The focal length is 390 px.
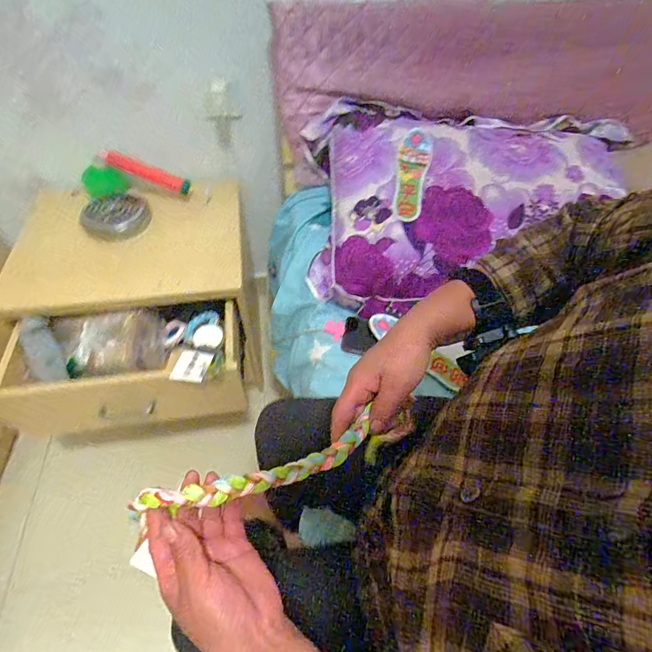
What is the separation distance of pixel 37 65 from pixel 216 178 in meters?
0.403

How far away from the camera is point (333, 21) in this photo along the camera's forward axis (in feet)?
2.304

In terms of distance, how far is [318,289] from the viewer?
77.4 cm

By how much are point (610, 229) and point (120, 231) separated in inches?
35.49

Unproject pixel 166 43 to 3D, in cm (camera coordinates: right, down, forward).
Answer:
(-31.1, -55.3, 74.7)

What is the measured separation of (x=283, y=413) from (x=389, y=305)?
0.304 metres

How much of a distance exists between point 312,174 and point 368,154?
177mm

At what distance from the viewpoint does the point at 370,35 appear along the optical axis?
722 mm

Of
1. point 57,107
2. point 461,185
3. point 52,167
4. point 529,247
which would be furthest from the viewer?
point 52,167

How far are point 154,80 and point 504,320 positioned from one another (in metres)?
0.863

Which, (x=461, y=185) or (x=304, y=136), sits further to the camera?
(x=304, y=136)

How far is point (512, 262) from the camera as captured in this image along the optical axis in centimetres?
35.7

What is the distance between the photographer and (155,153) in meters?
0.958

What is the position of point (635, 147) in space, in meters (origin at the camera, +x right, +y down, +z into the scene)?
(0.825, -0.476, 1.009)

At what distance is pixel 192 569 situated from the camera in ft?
0.947

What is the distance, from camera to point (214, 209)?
1039 millimetres

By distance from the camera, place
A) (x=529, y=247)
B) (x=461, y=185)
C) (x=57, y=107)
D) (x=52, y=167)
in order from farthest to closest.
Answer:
(x=52, y=167) → (x=57, y=107) → (x=461, y=185) → (x=529, y=247)

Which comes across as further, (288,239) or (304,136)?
(288,239)

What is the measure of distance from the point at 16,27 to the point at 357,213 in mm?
730

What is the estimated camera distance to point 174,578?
291 millimetres

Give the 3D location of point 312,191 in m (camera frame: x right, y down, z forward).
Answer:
(-0.033, -0.329, 0.935)

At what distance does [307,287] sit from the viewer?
0.775 m

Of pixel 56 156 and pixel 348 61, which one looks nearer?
pixel 348 61
